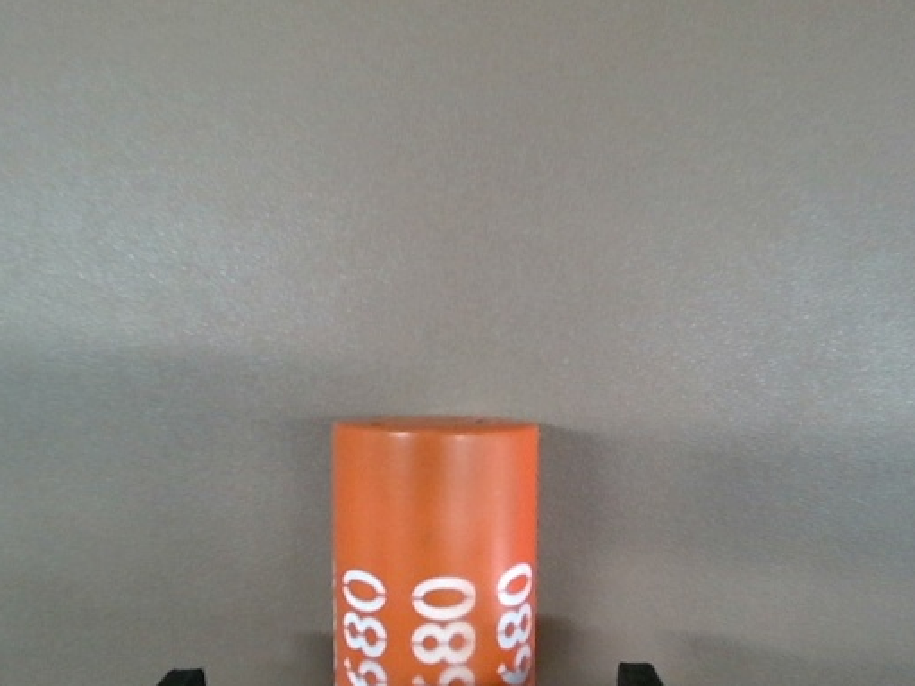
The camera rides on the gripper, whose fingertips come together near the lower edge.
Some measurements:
Q1. Sideways move to line up with the orange cylinder at (437,493), please. Answer in a sentence.
A1. The lateral offset of the orange cylinder at (437,493) from the gripper fingertips is 0.6 centimeters to the right.

Q2. How far is the orange cylinder at (437,493) from where the picture was taken? Answer in a sentence.
A2. The scene depth at the orange cylinder at (437,493) is 13.9 centimeters.

